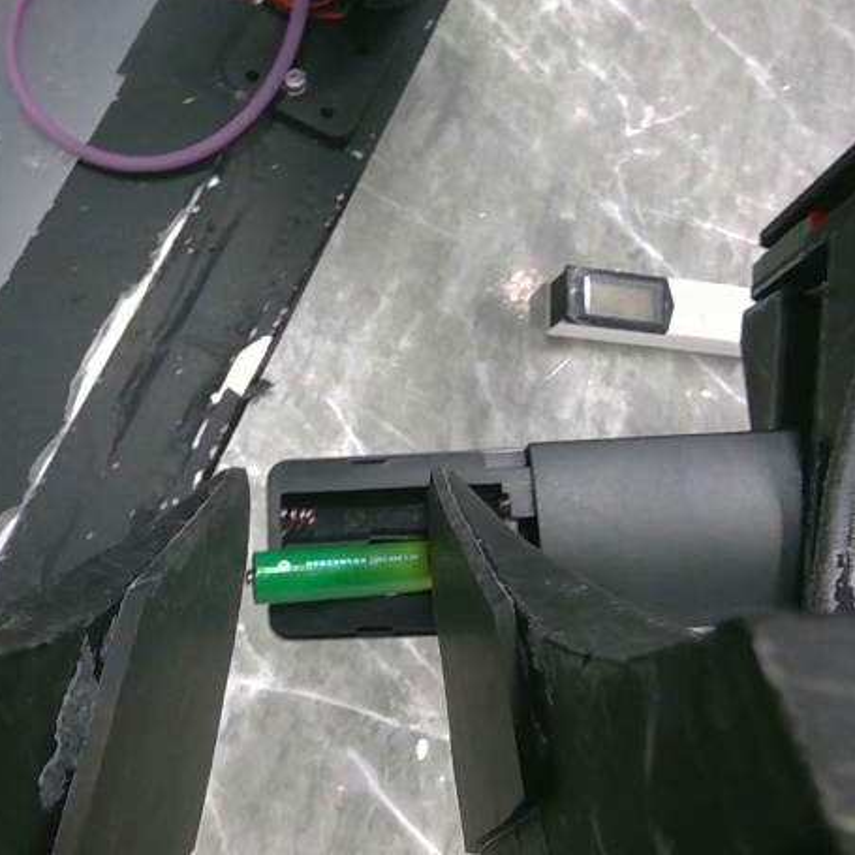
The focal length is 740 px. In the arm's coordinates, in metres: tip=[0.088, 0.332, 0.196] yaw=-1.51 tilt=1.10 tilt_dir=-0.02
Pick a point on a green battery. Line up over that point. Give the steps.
Green battery: at (295, 574)
Spot straight below the gripper: (331, 494)
Offset right in the image ≈ -0.007 m
Offset up in the image ≈ -0.017 m
Image right, in the arm's axes = (cos(yaw), sin(yaw)) = (cos(-1.51), sin(-1.51)) = (0.061, -0.998)
Image up, in the arm's axes = (-sin(yaw), cos(yaw)) = (0.998, 0.061)
Move = offset right × image right + offset up × image up = -0.007 × (0.061, -0.998) + (-0.017) × (0.998, 0.061) = (-0.017, 0.006) m
Goal = tip + move = (0.088, 0.332) + (-0.017, 0.006) = (0.071, 0.338) m
Distance to move = √((-0.017)² + 0.006²) = 0.018 m
Lined up already (within 0.02 m)? 0.018 < 0.02, so yes
